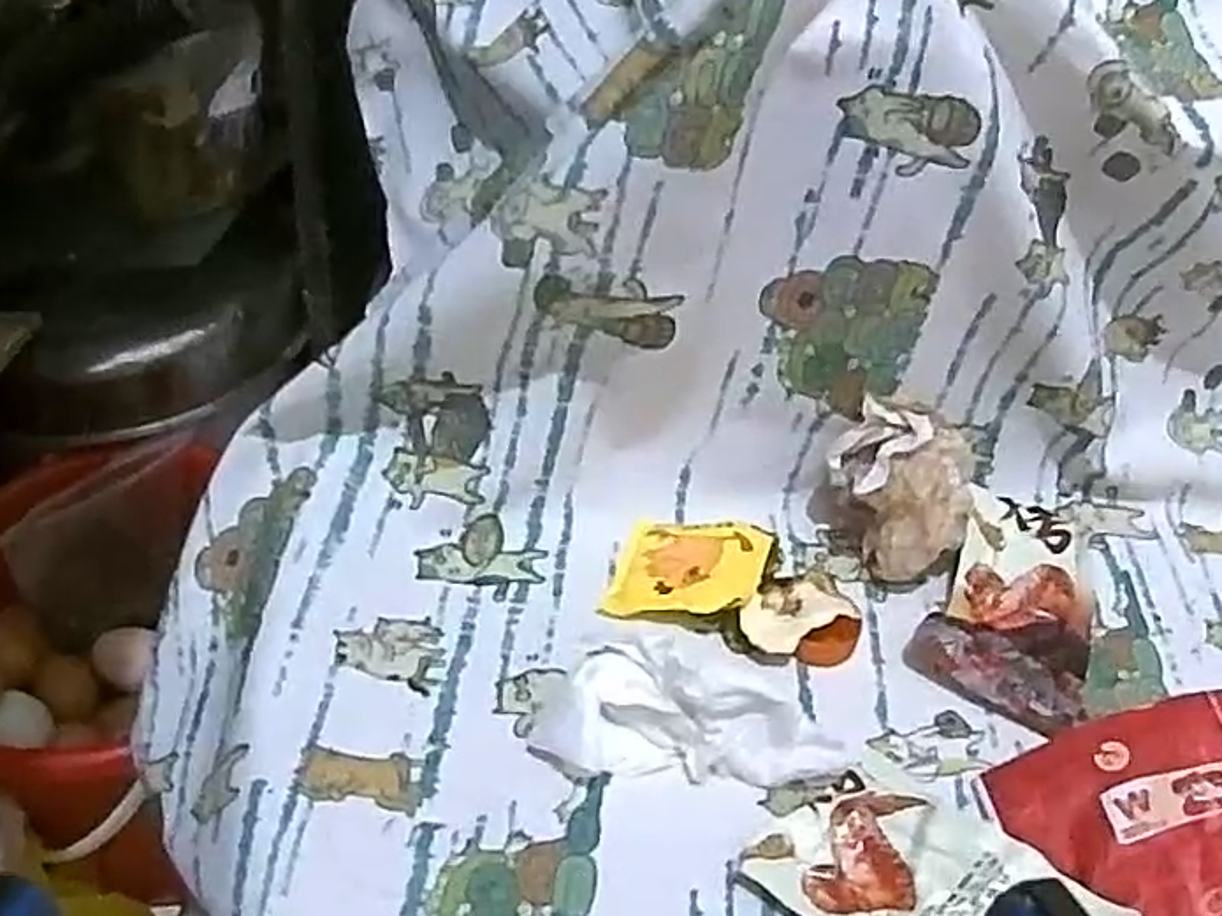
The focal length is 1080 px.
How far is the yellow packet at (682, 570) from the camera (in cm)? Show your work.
True span ≈ 5.9 cm
Opposite edges: (616, 570), (767, 570)
Span in pixels = 767 - 616 = 151 px
Distance = focal length × true span / span in pixels = 1080 × 5.9 / 151 = 42.2 cm
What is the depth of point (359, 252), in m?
0.648
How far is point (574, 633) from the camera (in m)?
0.399
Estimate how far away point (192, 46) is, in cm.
46.5
